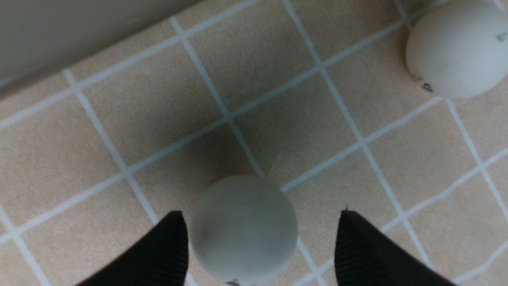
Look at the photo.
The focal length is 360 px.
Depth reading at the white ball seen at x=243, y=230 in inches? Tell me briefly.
Somewhere near 4.6 in.
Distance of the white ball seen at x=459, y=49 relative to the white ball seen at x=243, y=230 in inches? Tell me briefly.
My estimate is 4.1 in.
